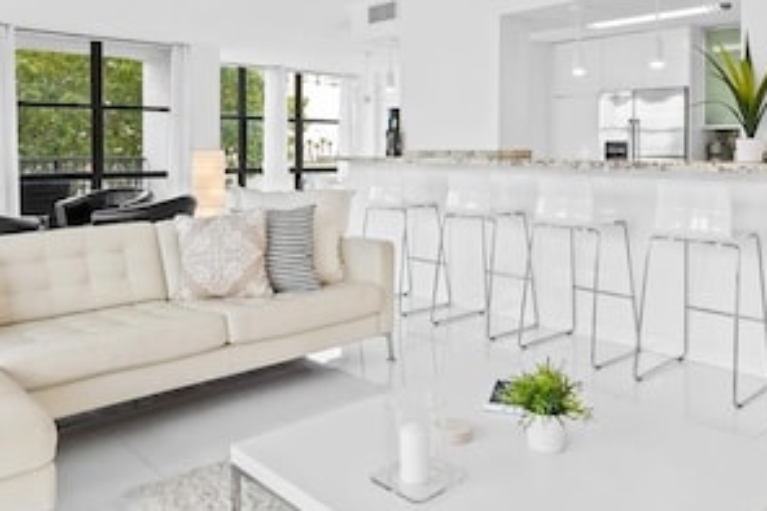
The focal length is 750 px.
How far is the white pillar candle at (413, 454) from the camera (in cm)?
187.5
